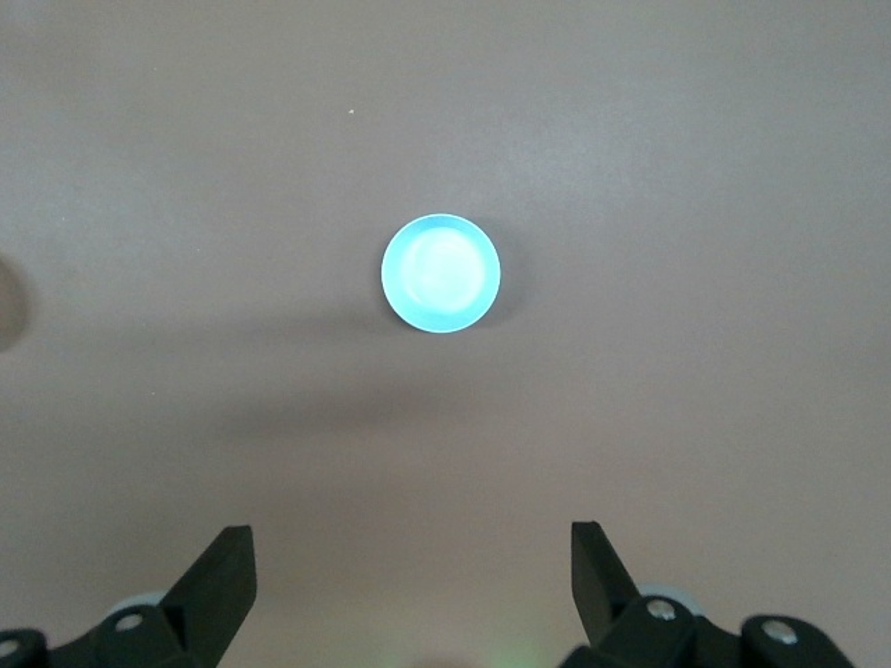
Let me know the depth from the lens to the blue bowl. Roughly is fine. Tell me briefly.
Maybe 585 millimetres.
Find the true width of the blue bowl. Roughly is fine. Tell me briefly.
124 millimetres or so.
